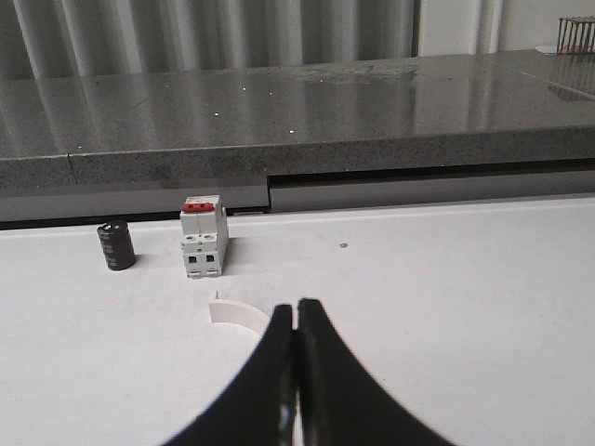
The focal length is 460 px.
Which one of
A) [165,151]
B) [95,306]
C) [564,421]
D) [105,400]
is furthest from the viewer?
[165,151]

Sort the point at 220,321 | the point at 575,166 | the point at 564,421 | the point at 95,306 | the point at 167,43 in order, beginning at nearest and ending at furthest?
1. the point at 564,421
2. the point at 220,321
3. the point at 95,306
4. the point at 575,166
5. the point at 167,43

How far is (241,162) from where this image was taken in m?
0.544

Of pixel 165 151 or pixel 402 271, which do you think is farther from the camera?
pixel 165 151

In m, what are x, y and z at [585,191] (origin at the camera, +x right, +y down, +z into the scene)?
(0.373, -0.026, 0.593)

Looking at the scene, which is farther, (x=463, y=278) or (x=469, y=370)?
(x=463, y=278)

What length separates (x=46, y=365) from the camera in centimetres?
37.2

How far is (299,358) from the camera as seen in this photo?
0.309 ft

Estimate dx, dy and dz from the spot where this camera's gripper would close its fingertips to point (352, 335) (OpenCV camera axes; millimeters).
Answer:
(45, 71, 265)

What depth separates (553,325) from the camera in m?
0.379

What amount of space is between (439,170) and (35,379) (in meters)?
0.484

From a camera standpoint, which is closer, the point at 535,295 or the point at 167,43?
the point at 535,295

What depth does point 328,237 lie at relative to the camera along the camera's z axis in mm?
531

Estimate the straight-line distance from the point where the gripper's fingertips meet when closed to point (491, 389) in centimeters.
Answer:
26.5

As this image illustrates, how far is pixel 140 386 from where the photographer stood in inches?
13.65

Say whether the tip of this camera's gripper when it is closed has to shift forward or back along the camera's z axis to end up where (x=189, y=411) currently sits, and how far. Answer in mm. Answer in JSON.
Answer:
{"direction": "forward", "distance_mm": 207}

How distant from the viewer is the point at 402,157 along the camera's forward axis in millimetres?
543

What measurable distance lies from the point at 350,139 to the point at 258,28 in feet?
1.916

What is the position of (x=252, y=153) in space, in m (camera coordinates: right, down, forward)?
(-0.050, -0.069, 0.540)

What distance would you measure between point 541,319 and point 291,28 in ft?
2.636

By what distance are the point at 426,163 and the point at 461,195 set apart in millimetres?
83

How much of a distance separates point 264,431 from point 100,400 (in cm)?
32.3

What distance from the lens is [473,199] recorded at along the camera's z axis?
0.595 m

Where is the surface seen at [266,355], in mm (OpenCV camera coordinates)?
(-5, 27, 86)

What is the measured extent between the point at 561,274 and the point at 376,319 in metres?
0.191

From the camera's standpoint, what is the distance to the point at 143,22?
993mm

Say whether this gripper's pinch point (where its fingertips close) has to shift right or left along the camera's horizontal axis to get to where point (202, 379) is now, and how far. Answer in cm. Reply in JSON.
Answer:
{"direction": "left", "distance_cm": 7.3}
